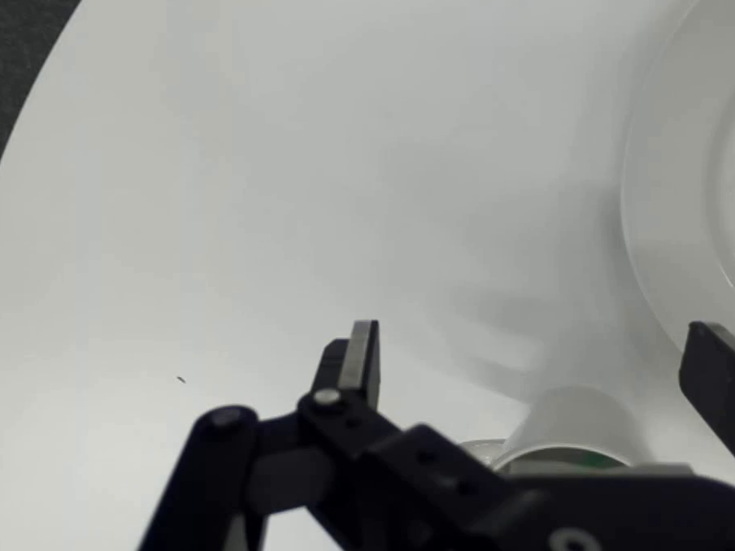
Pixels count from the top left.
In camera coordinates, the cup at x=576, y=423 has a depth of 24.0 cm.
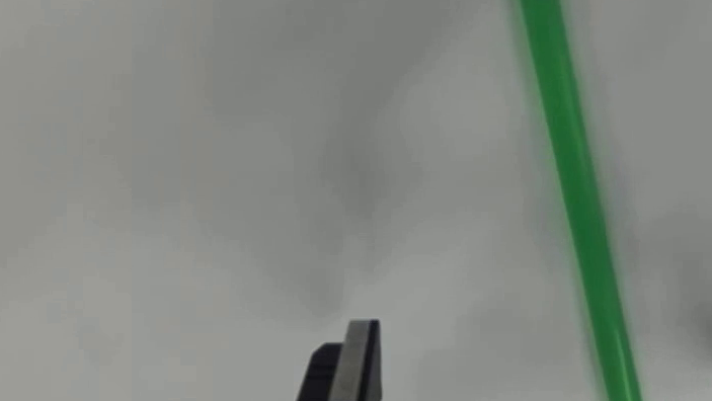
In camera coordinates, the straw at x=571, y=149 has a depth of 15.2 cm.
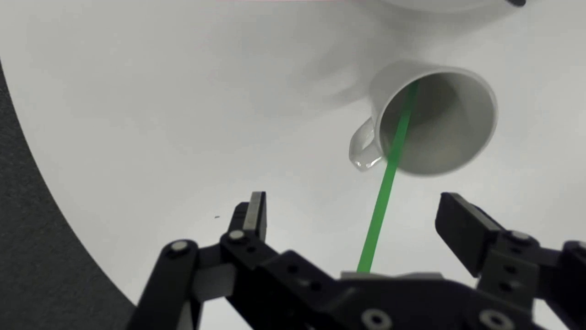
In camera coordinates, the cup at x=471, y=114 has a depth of 25.2 cm.
